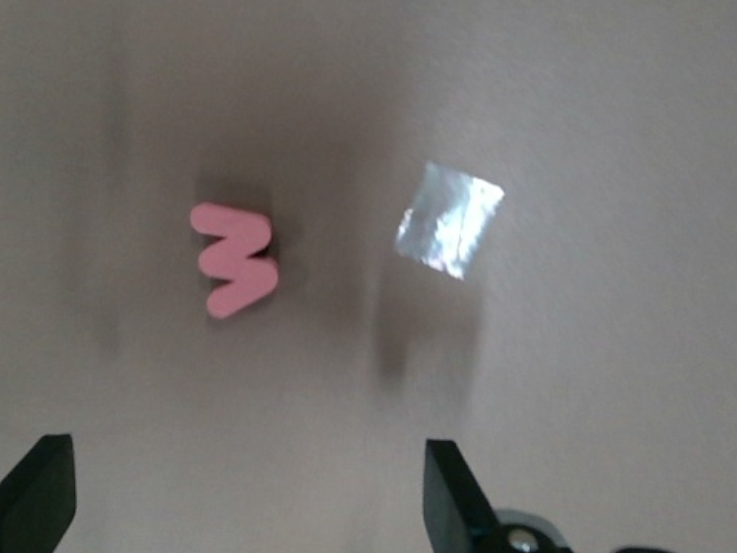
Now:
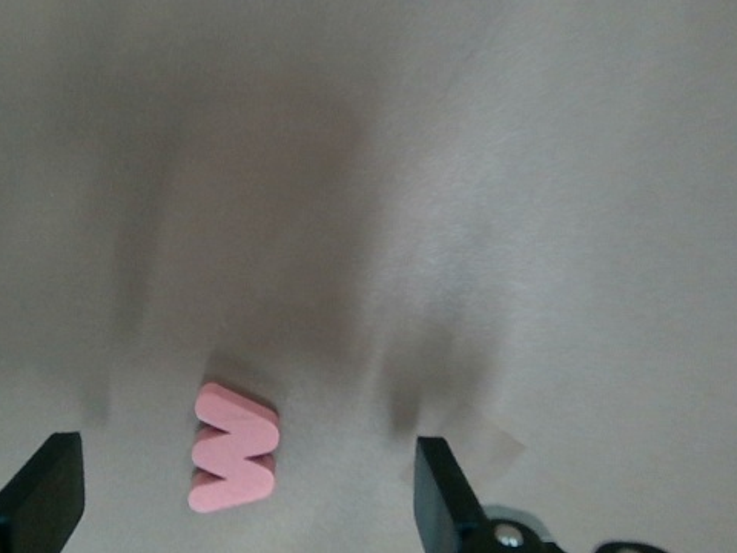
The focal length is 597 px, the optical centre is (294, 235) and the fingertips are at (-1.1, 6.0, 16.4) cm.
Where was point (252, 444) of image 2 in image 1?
[249, 243]
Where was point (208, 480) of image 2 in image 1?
[218, 285]
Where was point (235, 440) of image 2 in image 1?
[233, 242]
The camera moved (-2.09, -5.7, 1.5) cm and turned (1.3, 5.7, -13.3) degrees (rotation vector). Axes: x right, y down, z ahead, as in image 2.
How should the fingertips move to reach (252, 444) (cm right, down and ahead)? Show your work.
In image 1: (249, 243)
Lens distortion: small
Corrected for the turn = (249, 243) rotated by (-1.3, -5.7, 13.3) degrees = (187, 239)
Parallax in y = 239 - 444 = -205 px
Pixels from centre = 239 - 235 = 4 px
Depth = (focal length · move down - pixels from centre · move ahead) / parallax = (597 · (-5.7) - 4 · 1.5) / (-205) = (-3402.9 - 6) / (-205) = -3408.9 / (-205) = 16.6 cm
Right of the camera = (x - centre x) · depth / focal length = (252 - 294) · 16.6 / 597 = -1.2 cm
Down from the camera = (y - centre y) · depth / focal length = (444 - 235) · 16.6 / 597 = 5.8 cm
From the fingertips = (right, down, depth) - fingertips = (-1.2, 5.8, 16.6) - (-1.1, 6.0, 16.4) = (-0.1, -0.2, 0.2) cm
Between the fingers? yes
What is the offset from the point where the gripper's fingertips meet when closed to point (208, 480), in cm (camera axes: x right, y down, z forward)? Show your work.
In image 1: (218, 285)
Lens distortion: small
Corrected for the turn = (218, 285) rotated by (-1.3, -5.7, 13.3) degrees = (146, 273)
Parallax in y = 273 - 480 = -207 px
Pixels from centre = 273 - 235 = 38 px
Depth = (focal length · move down - pixels from centre · move ahead) / parallax = (597 · (-5.7) - 38 · 1.5) / (-207) = (-3402.9 - 57) / (-207) = -3459.9 / (-207) = 16.7 cm
Right of the camera = (x - centre x) · depth / focal length = (208 - 294) · 16.7 / 597 = -2.4 cm
Down from the camera = (y - centre y) · depth / focal length = (480 - 235) · 16.7 / 597 = 6.9 cm
From the fingertips = (right, down, depth) - fingertips = (-2.4, 6.9, 16.7) - (-1.1, 6.0, 16.4) = (-1.3, 0.9, 0.3) cm
Between the fingers? yes
